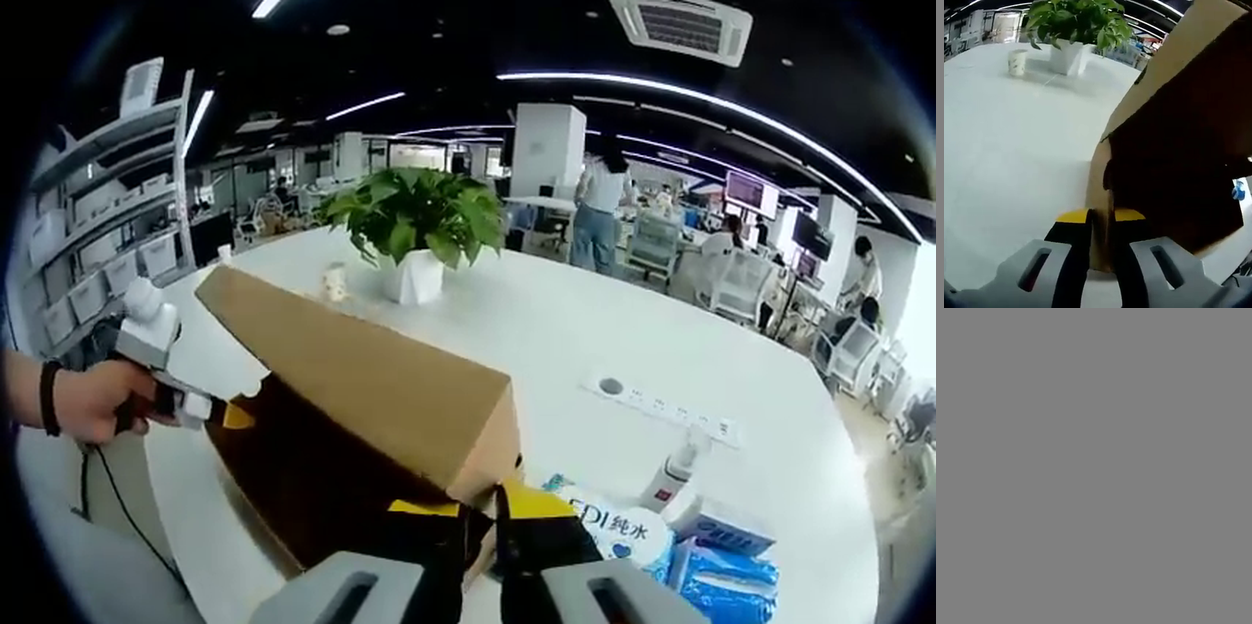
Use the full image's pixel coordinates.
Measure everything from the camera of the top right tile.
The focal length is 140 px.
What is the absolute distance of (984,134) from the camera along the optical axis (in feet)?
0.593

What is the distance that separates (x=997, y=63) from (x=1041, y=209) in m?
0.616

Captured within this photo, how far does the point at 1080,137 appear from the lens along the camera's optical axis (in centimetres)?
24.6

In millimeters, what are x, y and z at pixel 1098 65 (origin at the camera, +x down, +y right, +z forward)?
(-441, 3, 582)

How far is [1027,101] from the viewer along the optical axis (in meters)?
0.266

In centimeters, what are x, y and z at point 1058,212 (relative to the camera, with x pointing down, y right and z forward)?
(7.5, -5.0, 15.7)

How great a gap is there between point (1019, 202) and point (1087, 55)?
1.523 feet

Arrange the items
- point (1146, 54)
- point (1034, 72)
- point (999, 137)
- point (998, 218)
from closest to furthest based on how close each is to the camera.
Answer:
point (998, 218) < point (999, 137) < point (1034, 72) < point (1146, 54)

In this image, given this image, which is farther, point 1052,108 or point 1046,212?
point 1052,108

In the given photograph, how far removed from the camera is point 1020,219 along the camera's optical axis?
134mm

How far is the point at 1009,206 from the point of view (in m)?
0.138

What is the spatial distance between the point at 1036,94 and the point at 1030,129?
0.424ft

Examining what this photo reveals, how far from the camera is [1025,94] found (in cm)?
27.9

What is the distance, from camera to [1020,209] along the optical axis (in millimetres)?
141

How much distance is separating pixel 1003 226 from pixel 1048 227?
0.058 meters

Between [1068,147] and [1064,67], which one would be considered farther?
[1064,67]

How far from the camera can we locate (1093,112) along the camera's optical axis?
0.307 metres
